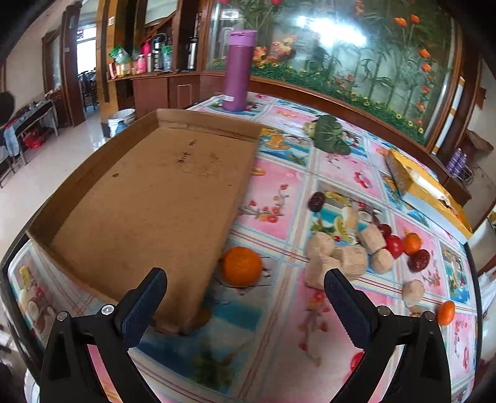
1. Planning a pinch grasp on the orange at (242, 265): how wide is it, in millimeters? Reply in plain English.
In reality, the orange at (242, 265) is 33 mm wide.
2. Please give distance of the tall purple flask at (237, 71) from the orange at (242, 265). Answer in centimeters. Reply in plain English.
Going straight from the tall purple flask at (237, 71) to the orange at (242, 265) covers 42.5 cm.
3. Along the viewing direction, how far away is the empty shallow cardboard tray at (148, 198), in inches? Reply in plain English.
Measured from the camera, the empty shallow cardboard tray at (148, 198) is 7.6 in away.
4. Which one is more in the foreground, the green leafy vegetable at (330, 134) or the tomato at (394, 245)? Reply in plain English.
Between the tomato at (394, 245) and the green leafy vegetable at (330, 134), the nearer to the camera turns out to be the tomato.
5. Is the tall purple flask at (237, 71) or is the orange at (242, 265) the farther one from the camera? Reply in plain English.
When the tall purple flask at (237, 71) and the orange at (242, 265) are compared by camera distance, the farther is the tall purple flask.
